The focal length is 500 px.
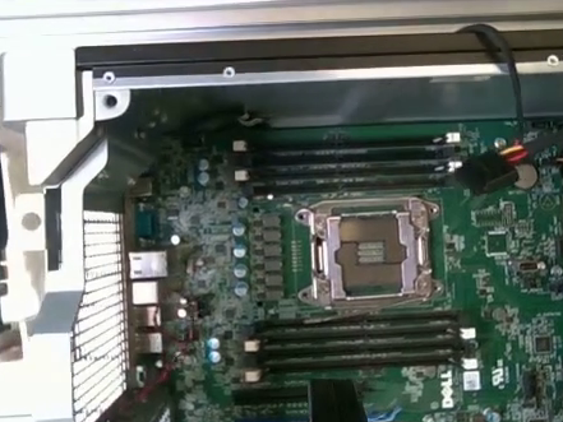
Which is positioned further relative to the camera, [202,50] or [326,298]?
[326,298]

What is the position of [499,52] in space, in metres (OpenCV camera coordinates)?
(0.092, -0.067, 0.208)

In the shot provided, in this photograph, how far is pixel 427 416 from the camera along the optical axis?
13.89 inches

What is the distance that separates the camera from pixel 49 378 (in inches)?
8.09

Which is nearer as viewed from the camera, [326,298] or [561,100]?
[561,100]

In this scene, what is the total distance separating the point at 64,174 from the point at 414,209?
0.232 metres

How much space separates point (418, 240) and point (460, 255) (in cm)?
3.4

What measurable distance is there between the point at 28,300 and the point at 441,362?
0.979 feet

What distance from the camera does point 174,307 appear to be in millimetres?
356

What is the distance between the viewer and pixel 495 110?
339mm

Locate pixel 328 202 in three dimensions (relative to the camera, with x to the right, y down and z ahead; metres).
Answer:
(0.034, -0.006, 0.357)

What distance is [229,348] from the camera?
35.6 centimetres

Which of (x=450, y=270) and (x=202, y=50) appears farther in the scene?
(x=450, y=270)

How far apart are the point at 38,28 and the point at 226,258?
227 mm

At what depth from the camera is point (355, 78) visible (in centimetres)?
20.9

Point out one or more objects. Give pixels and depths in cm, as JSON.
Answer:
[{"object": "green motherboard", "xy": [501, 274], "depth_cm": 35.5}]

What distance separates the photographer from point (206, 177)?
0.357 metres

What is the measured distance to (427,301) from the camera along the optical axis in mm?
355
